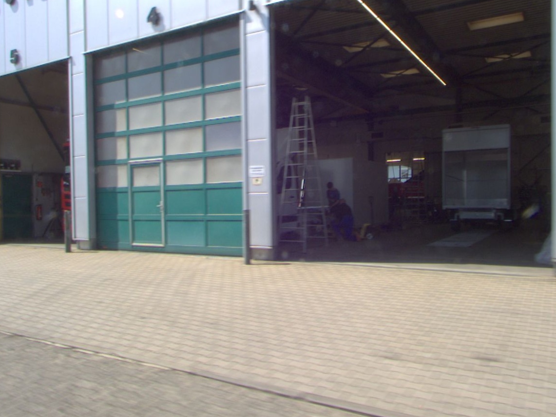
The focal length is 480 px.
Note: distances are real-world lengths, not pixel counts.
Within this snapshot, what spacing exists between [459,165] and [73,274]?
1638 centimetres

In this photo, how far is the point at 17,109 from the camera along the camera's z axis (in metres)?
16.7

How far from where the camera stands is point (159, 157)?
36.0 feet

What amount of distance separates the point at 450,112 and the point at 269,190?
2251 centimetres

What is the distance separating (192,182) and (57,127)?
10302 millimetres

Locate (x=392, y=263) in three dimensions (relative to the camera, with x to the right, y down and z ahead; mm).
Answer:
(2047, 951, 8599)

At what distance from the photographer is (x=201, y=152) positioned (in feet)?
33.9

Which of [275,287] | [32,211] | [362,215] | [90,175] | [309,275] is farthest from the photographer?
[362,215]

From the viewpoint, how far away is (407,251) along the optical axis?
1085 cm

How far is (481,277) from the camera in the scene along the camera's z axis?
726 cm

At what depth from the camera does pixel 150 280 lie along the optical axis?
25.4 feet

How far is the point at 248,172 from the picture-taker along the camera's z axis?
9.45 m

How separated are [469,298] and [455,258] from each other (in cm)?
344

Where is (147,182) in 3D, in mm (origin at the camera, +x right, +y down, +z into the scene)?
(-3074, -579, 11200)

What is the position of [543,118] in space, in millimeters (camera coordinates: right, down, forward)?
(13957, -4543, 25420)

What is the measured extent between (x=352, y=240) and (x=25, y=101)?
40.8 feet

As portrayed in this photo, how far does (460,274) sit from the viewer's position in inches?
294

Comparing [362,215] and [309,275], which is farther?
[362,215]

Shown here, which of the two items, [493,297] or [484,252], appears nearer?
[493,297]

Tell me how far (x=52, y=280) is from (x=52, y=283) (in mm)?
269

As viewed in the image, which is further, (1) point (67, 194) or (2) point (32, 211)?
(2) point (32, 211)

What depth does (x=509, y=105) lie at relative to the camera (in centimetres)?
2690

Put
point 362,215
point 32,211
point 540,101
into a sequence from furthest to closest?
1. point 540,101
2. point 362,215
3. point 32,211
